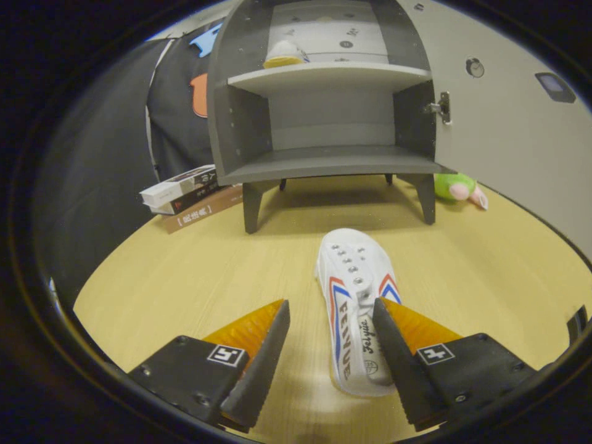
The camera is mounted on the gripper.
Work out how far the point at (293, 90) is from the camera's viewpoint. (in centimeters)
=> approximately 38 cm
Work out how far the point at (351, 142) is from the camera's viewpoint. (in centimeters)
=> approximately 47 cm
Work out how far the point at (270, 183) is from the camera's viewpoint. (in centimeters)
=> approximately 36 cm
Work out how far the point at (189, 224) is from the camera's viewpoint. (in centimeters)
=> approximately 47 cm
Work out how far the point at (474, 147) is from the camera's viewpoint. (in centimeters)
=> approximately 15 cm
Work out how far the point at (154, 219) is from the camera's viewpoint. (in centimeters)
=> approximately 56 cm
